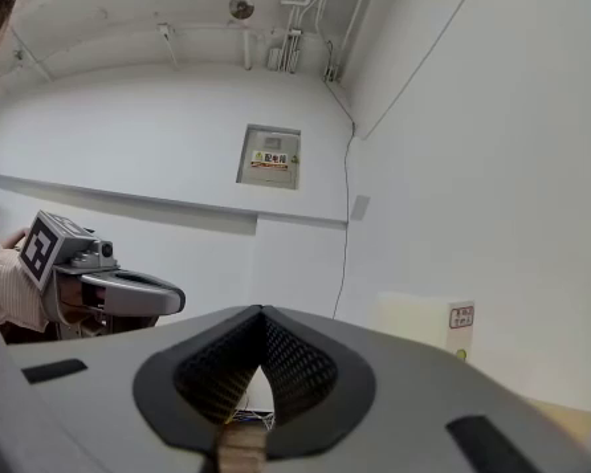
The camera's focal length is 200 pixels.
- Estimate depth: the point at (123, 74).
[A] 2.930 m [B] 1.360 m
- [B]
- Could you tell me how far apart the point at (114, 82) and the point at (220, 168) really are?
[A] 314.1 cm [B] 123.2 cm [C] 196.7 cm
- [C]
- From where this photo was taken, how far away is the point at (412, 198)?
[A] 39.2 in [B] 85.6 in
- [A]
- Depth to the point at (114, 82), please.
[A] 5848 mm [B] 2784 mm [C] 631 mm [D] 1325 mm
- [D]
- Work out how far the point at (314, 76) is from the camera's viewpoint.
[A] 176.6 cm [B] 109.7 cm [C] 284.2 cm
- [A]
